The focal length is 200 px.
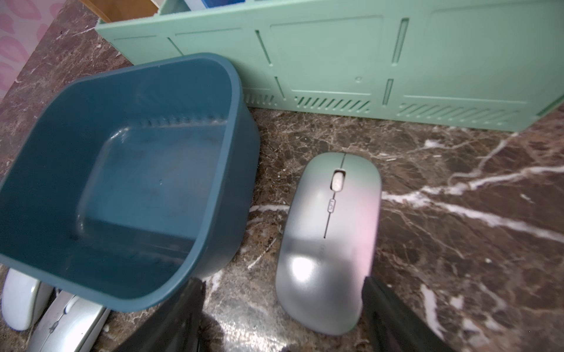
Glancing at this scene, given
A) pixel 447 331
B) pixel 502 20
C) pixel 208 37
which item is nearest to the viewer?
pixel 502 20

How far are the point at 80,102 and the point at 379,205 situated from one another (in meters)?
0.317

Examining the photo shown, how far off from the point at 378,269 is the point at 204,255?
0.110 metres

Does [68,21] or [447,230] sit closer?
[447,230]

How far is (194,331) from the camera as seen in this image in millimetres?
86

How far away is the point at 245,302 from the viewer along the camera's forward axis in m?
0.150

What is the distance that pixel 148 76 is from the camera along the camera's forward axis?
0.178 m

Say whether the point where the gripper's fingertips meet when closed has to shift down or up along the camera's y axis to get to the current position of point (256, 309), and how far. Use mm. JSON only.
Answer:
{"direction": "down", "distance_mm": 41}

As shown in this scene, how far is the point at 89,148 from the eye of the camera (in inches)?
9.32

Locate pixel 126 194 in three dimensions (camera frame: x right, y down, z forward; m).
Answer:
(-0.172, 0.018, 0.221)

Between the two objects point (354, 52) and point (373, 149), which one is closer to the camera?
point (354, 52)

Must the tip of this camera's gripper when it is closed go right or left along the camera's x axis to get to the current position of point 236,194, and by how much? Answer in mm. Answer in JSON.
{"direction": "left", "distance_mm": 30}

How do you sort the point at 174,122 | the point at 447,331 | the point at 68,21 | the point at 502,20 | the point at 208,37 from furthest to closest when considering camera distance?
the point at 68,21
the point at 174,122
the point at 208,37
the point at 447,331
the point at 502,20

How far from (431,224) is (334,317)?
0.273 ft

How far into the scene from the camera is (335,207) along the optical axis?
4.99 inches

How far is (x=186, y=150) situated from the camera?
0.705ft

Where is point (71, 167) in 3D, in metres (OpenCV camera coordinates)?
(-0.237, -0.010, 0.223)

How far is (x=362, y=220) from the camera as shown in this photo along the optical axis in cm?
12.1

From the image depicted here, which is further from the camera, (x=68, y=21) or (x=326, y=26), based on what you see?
(x=68, y=21)

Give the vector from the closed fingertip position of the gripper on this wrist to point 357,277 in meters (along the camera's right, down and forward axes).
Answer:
(0.044, 0.004, 0.019)

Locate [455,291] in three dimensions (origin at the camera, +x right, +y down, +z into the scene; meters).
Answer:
(0.103, 0.063, 0.115)

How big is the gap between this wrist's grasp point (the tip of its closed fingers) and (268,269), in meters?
0.060

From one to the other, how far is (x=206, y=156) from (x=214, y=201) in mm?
111

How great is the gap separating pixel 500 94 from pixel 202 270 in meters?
0.192

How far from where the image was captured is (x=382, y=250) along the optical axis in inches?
5.24

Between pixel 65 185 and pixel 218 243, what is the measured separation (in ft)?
0.746

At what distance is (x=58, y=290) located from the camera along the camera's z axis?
0.213 metres
